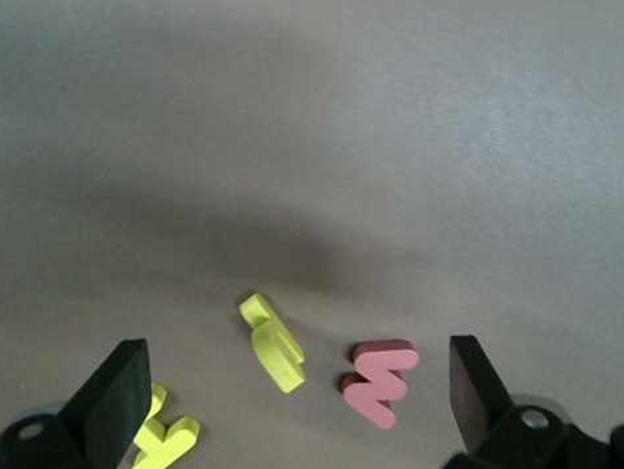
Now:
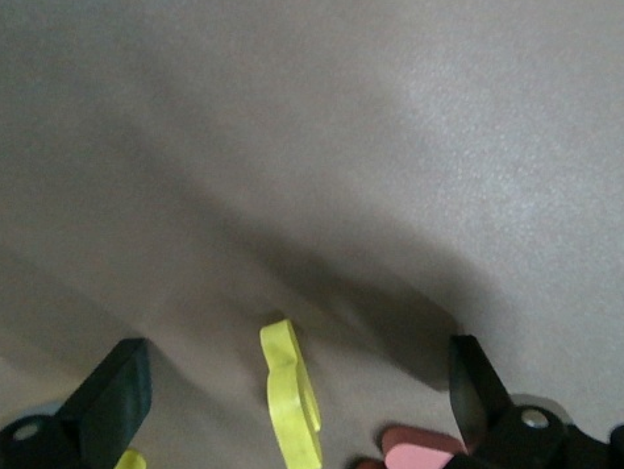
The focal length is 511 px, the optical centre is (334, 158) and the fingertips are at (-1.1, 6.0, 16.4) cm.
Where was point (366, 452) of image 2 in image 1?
[343, 369]
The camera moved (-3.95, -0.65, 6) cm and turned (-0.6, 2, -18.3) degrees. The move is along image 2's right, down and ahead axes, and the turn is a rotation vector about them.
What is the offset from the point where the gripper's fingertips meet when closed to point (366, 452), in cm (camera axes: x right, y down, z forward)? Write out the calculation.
Same point in image 1: (343, 369)
Lens distortion: small
Without the rotation = (343, 369) rotated by (0.6, -2, 18.3) degrees = (260, 353)
Parallax in x = 260 − 366 = -106 px
Pixels from centre = 260 − 334 = -74 px
Depth = (focal length × move right − pixels from centre × move ahead) / parallax = (511 × (-3.95) − (-74) × 6) / (-106) = (-2018.45 − (-444)) / (-106) = -1574.45 / (-106) = 14.9 cm
Right of the camera = (x − centre x) × depth / focal length = (366 − 334) × 14.9 / 511 = 0.9 cm
Down from the camera = (y − centre y) × depth / focal length = (452 − 158) × 14.9 / 511 = 8.6 cm
From the fingertips = (right, down, depth) − fingertips = (0.9, 8.6, 14.9) − (-1.1, 6.0, 16.4) = (2.0, 2.6, -1.5) cm
Between the fingers? no
